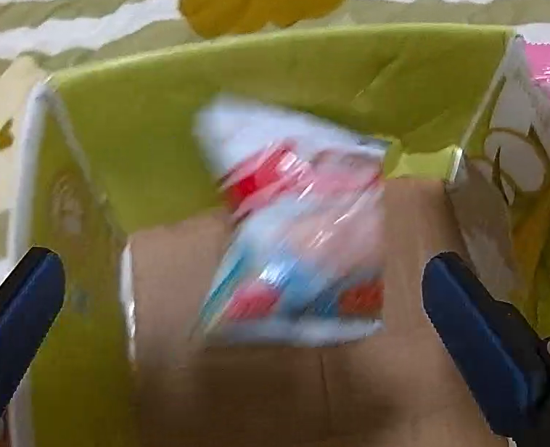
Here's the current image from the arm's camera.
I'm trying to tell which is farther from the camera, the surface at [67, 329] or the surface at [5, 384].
surface at [67, 329]
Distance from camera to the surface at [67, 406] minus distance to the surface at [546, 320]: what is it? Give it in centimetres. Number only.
-6.0
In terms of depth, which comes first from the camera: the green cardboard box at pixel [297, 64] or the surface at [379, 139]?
green cardboard box at pixel [297, 64]
